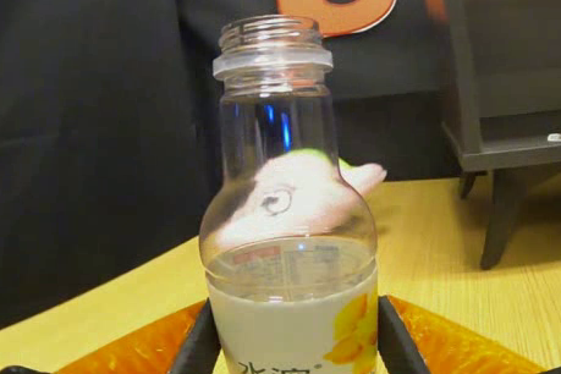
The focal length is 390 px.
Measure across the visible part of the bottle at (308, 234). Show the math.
Physical size ≈ 5.6 cm
Endpoints: (200, 236), (375, 233)
Apparent size = √((375 − 200)² + (236 − 233)²) = 175 px
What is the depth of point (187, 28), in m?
0.853
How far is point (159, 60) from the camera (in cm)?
79.9
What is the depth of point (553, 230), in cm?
39.9
